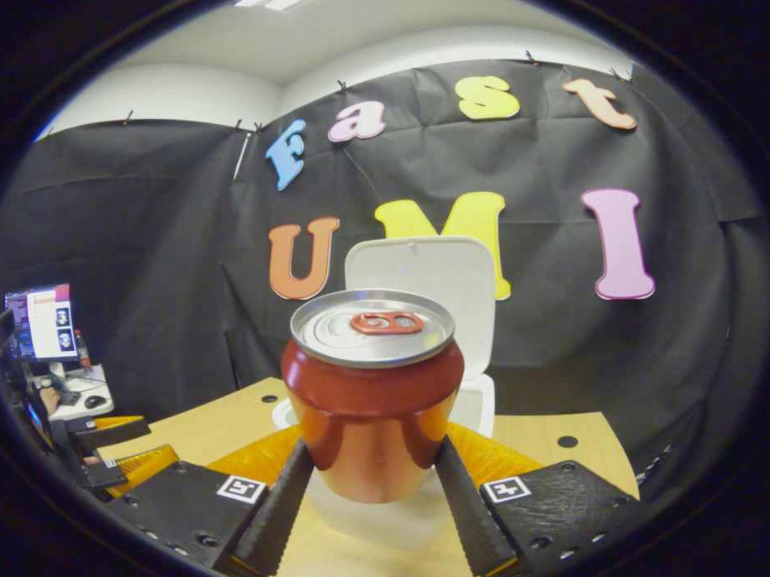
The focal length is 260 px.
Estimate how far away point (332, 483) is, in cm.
10.7
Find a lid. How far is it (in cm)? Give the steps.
Pixel: (368, 327)
Endpoints: (291, 328), (454, 328)
Apparent size = 454 - 291 = 163 px
True size ≈ 5.5 cm
Depth = focal length · true size / apparent size = 260 · 5.5 / 163 = 8.8 cm
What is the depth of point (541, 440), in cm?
46.2
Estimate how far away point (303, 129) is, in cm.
82.1
